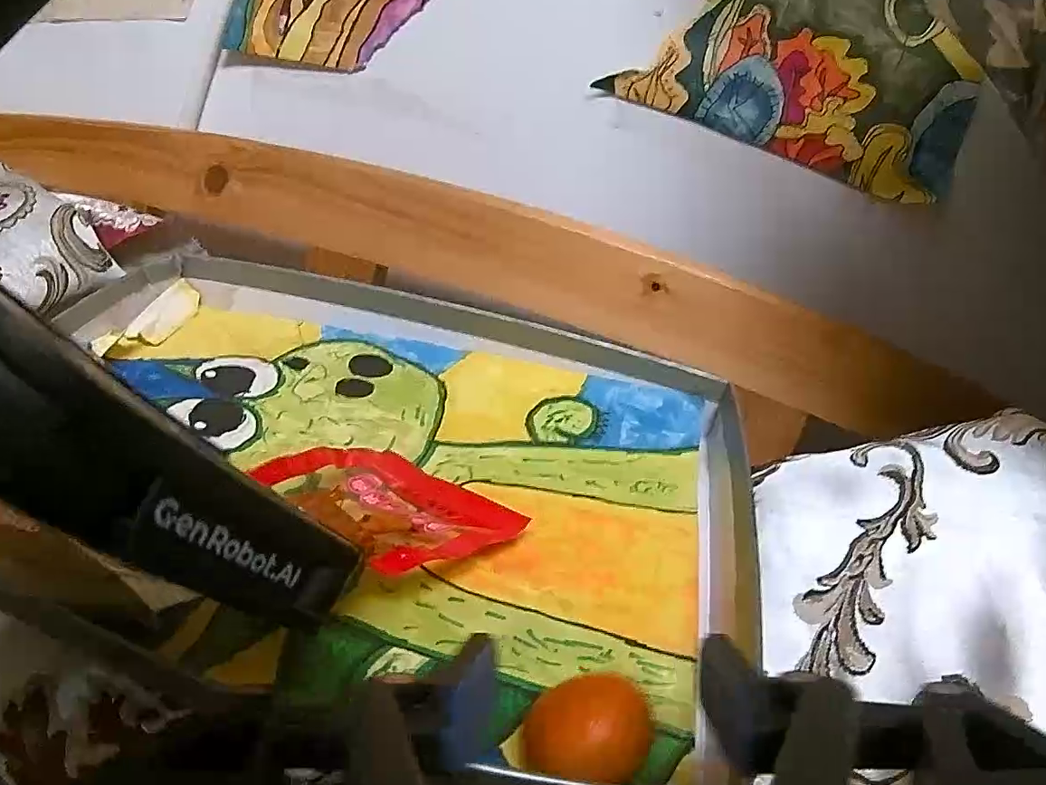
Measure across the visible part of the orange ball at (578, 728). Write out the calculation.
Actual size ≈ 3.5 cm
Edges: (521, 728), (652, 728)
Size in the image = 652 − 521 = 131 px
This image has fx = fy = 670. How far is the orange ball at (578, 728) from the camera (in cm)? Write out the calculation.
Depth = focal length × actual size / size in the image = 670 × 3.5 / 131 = 17.9 cm
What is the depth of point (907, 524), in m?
0.247
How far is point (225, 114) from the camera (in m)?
0.387
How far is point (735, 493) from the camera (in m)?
0.279
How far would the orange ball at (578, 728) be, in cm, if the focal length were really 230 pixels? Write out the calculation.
Depth = focal length × actual size / size in the image = 230 × 3.5 / 131 = 6.1 cm
